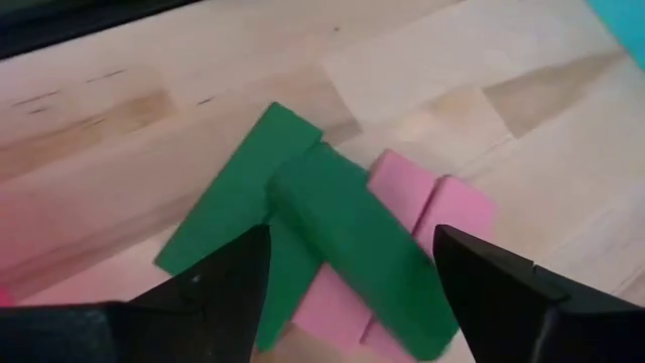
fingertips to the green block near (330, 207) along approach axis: 0.9cm.
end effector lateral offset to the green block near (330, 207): Left by 1.1cm.
